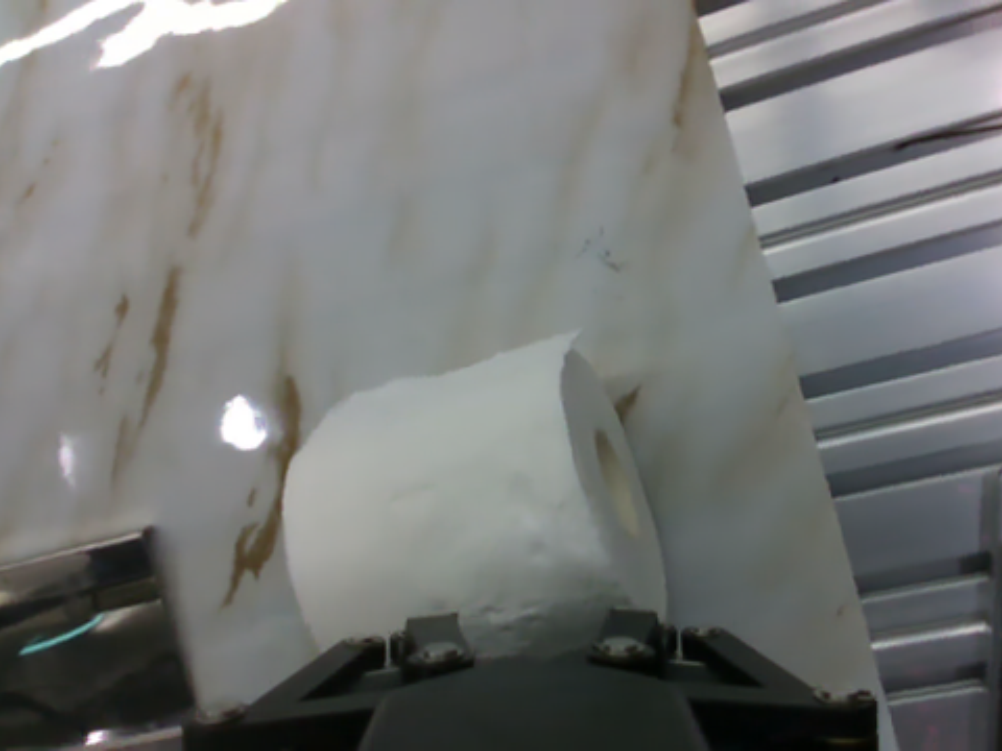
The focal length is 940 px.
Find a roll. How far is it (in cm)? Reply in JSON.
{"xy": [464, 503], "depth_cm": 30.1}
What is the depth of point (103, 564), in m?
0.442
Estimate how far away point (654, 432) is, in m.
0.387
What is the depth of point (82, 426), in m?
0.449
